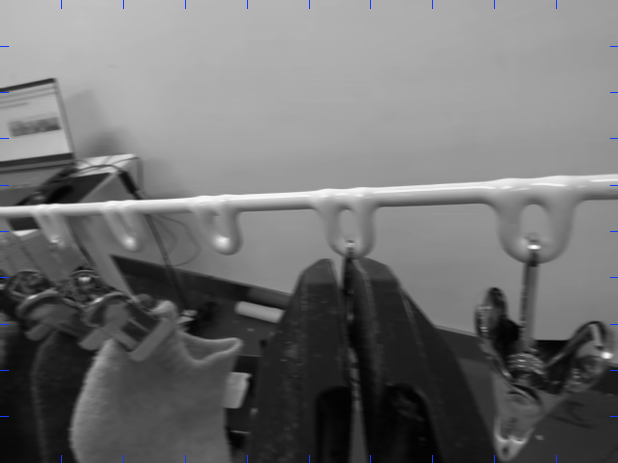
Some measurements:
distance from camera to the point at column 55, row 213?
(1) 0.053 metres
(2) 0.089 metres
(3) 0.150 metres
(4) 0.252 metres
(3) 0.150 metres
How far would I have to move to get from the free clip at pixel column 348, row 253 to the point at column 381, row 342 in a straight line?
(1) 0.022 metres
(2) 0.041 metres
(2) 0.041 metres
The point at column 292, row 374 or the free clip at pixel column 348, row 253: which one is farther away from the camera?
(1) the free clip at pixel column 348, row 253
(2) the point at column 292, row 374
(1) the free clip at pixel column 348, row 253
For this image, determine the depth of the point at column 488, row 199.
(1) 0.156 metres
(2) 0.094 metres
(2) 0.094 metres
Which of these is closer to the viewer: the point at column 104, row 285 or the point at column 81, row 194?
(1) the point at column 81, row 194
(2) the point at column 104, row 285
(2) the point at column 104, row 285
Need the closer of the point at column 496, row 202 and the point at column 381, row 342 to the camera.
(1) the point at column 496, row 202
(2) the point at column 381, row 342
(2) the point at column 381, row 342
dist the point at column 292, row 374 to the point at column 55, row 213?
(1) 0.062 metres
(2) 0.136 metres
(2) 0.136 metres
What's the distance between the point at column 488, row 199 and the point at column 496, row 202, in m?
0.002 metres.
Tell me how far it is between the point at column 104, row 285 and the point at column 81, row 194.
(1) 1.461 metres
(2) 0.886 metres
(2) 0.886 metres
